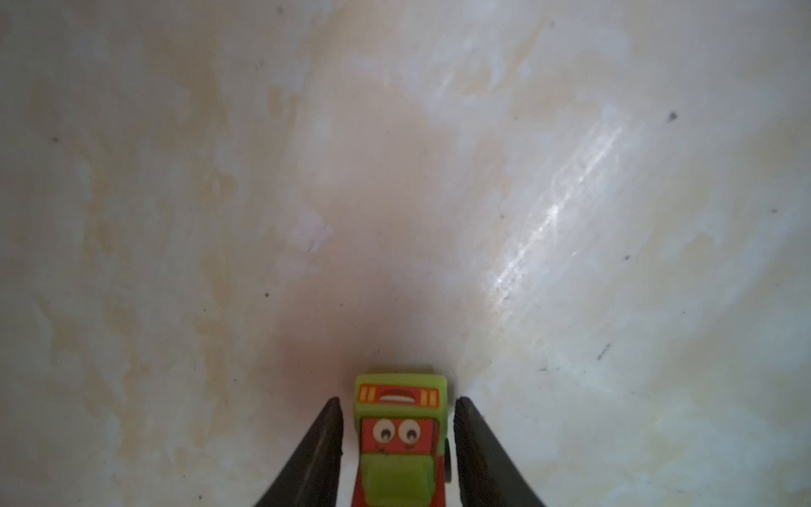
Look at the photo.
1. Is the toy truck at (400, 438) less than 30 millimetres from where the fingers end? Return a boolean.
True
